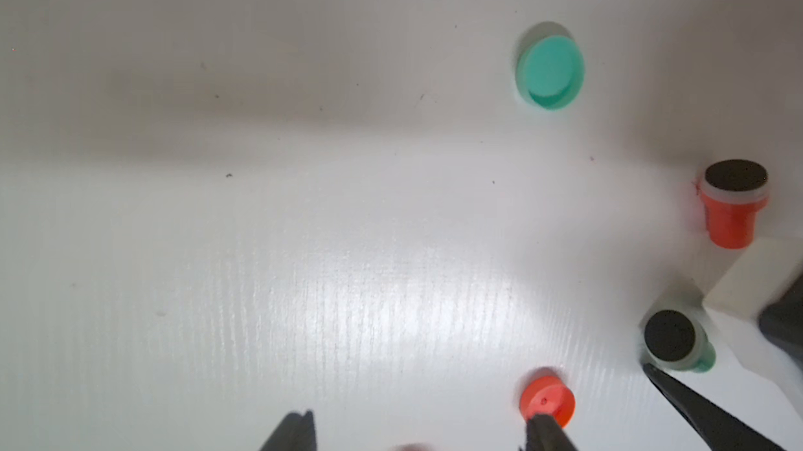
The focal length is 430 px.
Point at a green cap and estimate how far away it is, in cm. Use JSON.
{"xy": [549, 64], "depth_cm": 17.2}
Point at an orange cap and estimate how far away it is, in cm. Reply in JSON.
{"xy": [545, 398], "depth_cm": 21.2}
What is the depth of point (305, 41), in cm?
15.1
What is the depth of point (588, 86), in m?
0.182
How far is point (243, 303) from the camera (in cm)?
16.6
